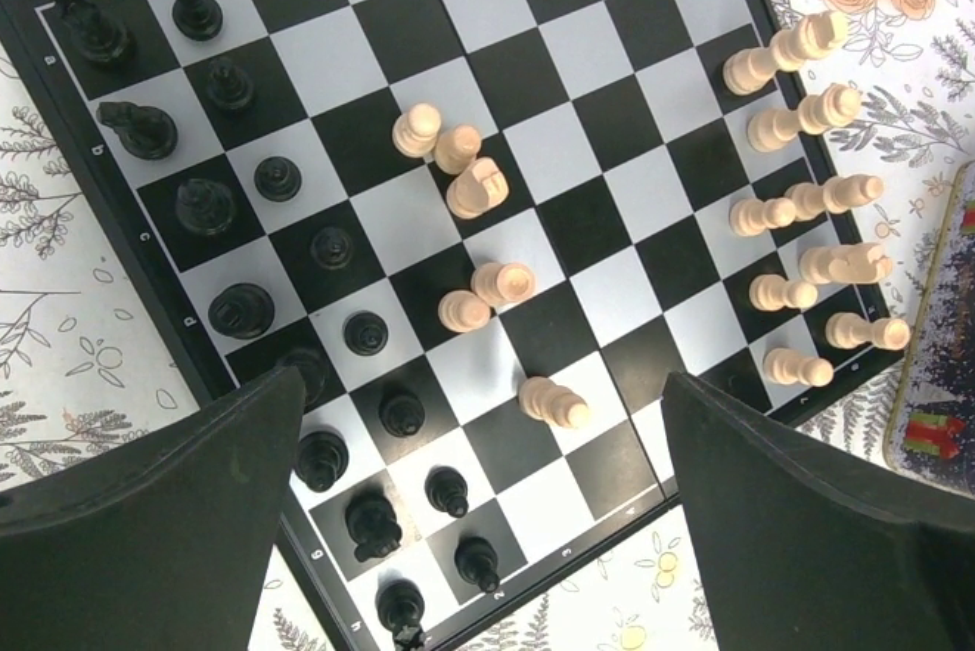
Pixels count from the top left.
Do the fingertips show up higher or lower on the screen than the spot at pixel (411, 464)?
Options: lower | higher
higher
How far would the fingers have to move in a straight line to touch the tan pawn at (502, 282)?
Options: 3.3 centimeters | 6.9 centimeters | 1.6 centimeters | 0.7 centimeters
6.9 centimeters
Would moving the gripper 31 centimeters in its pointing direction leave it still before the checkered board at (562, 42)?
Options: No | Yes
No
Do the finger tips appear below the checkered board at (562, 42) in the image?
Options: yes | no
yes
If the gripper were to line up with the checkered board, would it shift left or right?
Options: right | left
right
